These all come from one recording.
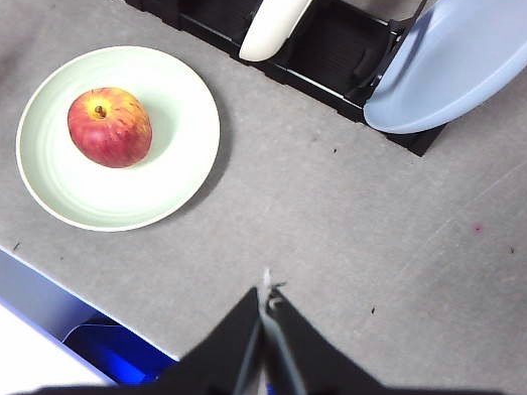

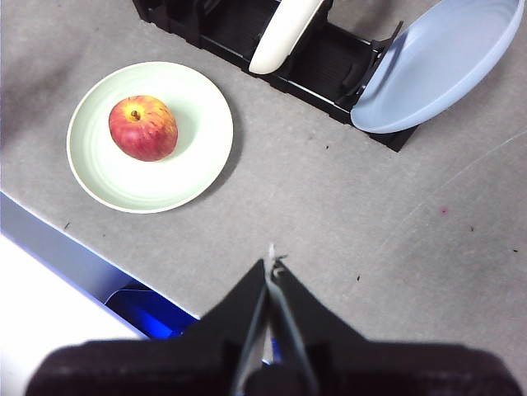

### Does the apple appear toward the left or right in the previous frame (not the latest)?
Left

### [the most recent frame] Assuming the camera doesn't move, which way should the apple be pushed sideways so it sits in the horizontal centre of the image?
Right

